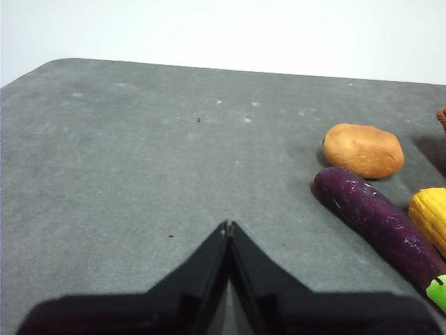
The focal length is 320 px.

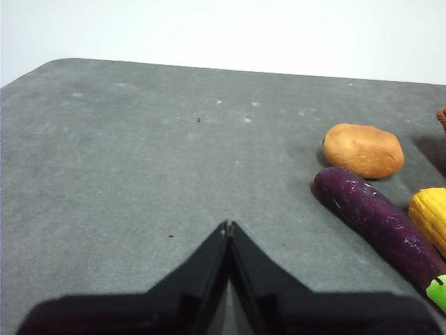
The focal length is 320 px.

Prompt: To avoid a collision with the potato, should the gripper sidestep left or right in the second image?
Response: left

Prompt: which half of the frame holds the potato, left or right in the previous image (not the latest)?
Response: right

